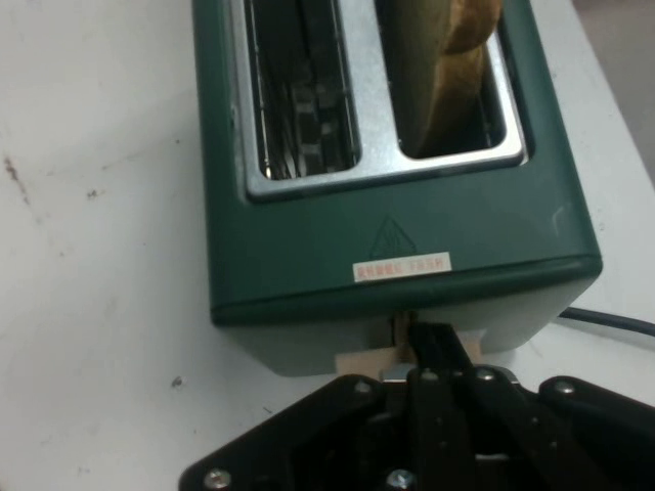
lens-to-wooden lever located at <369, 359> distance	19.1 cm
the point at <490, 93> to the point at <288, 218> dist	8.2 cm
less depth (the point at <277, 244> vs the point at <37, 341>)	the point at <277, 244>
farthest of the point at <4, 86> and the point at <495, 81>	the point at <4, 86>
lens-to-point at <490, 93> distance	21.4 cm
